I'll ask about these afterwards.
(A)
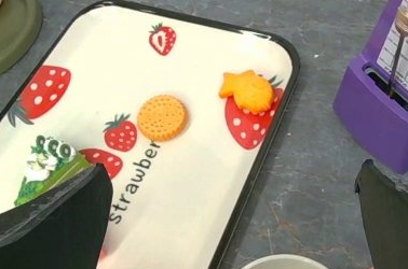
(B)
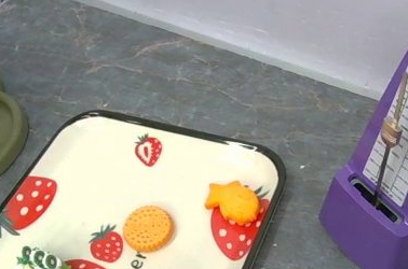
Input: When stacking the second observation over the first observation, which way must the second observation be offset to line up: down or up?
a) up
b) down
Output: a
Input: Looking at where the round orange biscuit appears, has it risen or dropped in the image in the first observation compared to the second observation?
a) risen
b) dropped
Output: a
